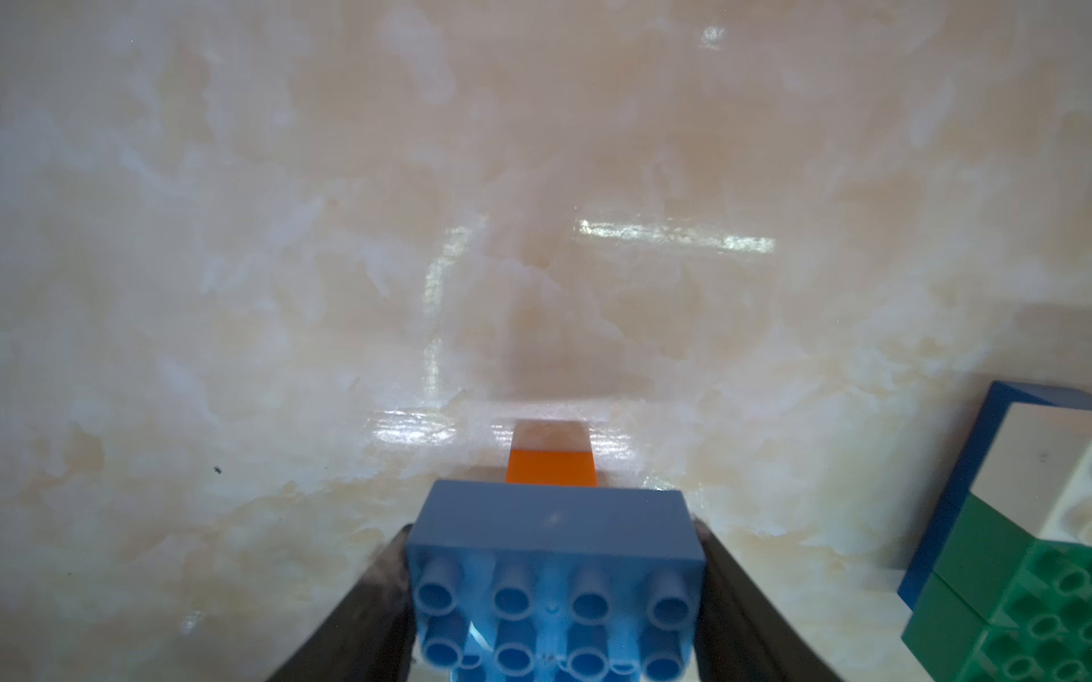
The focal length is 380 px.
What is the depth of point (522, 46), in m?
0.111
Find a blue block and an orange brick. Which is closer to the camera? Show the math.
Blue block: at (555, 576), depth ≈ 7.5 cm
Orange brick: at (536, 467), depth ≈ 14.0 cm
Depths: 7.5 < 14.0
Closer to the camera: blue block
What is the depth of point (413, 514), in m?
0.154
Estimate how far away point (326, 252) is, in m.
0.126
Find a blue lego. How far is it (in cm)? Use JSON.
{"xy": [938, 531], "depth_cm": 15.3}
